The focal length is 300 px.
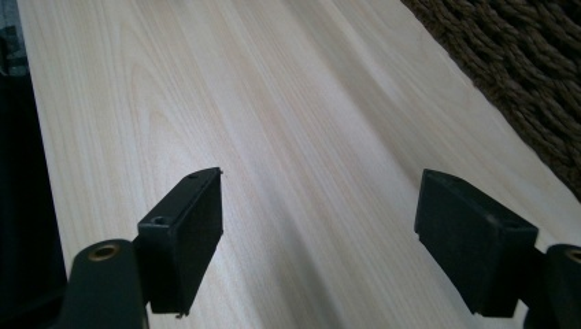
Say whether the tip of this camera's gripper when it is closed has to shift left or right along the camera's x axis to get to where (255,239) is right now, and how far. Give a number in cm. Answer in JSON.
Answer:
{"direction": "left", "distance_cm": 2.6}

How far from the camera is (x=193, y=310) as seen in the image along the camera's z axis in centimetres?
13.9

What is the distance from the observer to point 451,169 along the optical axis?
155mm

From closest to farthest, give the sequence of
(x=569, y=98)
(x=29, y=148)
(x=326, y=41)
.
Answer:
1. (x=569, y=98)
2. (x=326, y=41)
3. (x=29, y=148)

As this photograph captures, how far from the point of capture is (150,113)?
0.602ft

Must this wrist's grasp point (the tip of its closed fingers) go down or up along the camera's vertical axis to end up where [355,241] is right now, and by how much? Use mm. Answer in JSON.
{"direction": "down", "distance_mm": 31}

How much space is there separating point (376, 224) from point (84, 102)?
0.634 feet

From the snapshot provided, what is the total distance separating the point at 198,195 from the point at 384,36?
0.168m

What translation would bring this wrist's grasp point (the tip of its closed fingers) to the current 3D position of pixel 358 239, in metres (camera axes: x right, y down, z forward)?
(0.025, 0.030, 0.034)

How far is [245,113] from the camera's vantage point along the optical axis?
17.8 cm

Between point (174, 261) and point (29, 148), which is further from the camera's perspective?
point (29, 148)

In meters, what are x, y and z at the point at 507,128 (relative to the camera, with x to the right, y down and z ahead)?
(0.119, -0.020, 0.162)

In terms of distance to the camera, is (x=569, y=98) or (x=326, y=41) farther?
(x=326, y=41)

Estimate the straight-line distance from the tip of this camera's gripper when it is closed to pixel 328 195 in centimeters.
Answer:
4.5

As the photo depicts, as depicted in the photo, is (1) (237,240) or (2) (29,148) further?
(2) (29,148)

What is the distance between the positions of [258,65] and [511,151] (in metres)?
0.153

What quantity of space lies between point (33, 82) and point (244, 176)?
0.163 metres

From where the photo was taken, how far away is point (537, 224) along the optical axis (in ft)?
0.466

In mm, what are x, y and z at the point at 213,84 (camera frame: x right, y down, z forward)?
(-49, -50, 188)

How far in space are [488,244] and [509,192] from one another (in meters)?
0.104

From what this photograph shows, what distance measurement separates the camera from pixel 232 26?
20.6 centimetres

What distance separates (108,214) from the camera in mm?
160

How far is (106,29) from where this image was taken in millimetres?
214

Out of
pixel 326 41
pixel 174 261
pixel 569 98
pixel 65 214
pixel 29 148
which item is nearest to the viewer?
pixel 174 261

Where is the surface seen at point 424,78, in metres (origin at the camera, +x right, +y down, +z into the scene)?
(0.080, -0.051, 0.178)

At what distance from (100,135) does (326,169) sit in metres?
0.138

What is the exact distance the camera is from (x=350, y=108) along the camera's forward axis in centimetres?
17.4
